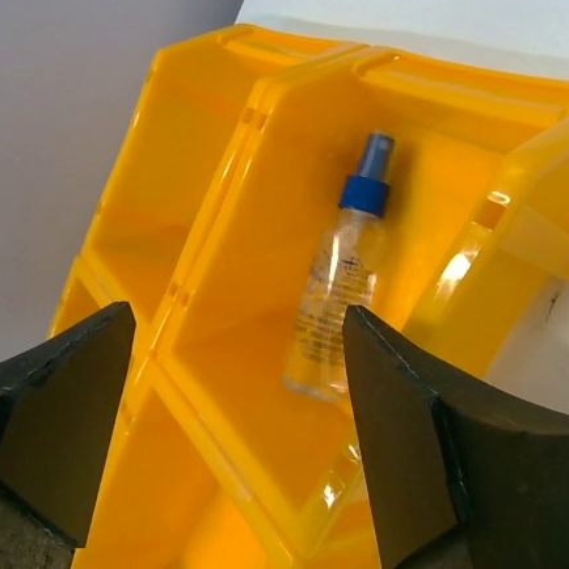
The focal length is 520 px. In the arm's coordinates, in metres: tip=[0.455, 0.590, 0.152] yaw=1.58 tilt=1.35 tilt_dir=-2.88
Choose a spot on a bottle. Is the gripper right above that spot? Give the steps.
Bottle: at (342, 274)
Where the gripper would land: (438, 358)
Error right in the picture ≈ -0.027 m
Error up in the picture ≈ 0.039 m
Picture right, in the arm's axes = (cos(yaw), sin(yaw)) = (cos(1.58), sin(1.58)) = (-0.009, 1.000)
Picture up, in the arm's axes = (-sin(yaw), cos(yaw)) = (-1.000, -0.009)
Move = error right × picture right + error up × picture up = -0.027 × (-0.009, 1.000) + 0.039 × (-1.000, -0.009) = (-0.039, -0.027) m
New position = tip + move = (0.455, 0.590) + (-0.039, -0.027) = (0.416, 0.563) m
Length of the move = √((-0.039)² + (-0.027)²) = 0.047 m
Lined up (within 0.02 m)? 0.047 ≥ 0.02, so no
